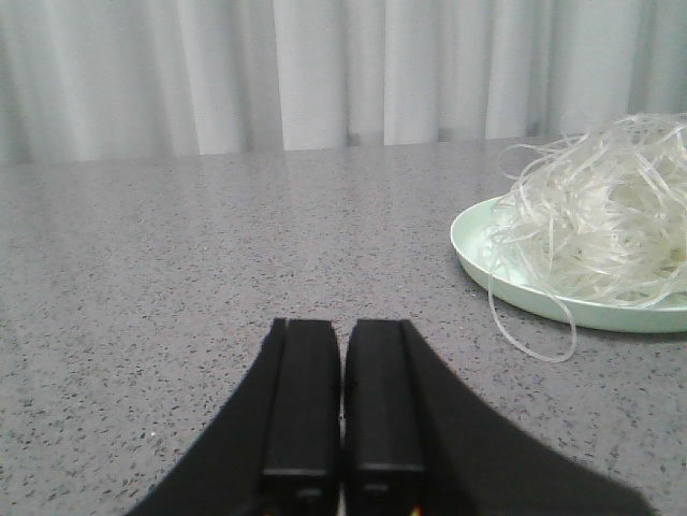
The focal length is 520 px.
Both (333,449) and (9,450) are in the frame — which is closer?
(333,449)

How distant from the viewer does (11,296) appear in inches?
14.13

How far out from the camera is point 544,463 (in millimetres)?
66

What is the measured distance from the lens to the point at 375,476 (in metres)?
0.075

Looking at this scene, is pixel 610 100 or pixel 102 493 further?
pixel 610 100

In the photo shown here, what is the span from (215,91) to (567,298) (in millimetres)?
553

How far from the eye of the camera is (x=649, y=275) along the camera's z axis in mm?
281

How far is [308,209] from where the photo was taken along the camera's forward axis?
0.487 metres

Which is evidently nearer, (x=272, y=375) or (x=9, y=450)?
(x=272, y=375)

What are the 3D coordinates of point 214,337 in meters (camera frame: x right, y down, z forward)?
(-0.073, 0.058, 0.296)

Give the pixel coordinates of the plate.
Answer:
[478,255]

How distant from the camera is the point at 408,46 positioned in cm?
66.3

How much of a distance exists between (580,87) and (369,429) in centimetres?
70.1

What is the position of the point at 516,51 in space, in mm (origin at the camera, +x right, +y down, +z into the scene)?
(215, -228, 661)

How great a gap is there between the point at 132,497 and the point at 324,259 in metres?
0.212

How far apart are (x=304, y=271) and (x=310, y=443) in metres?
0.292

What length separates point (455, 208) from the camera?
46.7 cm

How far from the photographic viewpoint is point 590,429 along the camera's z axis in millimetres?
216
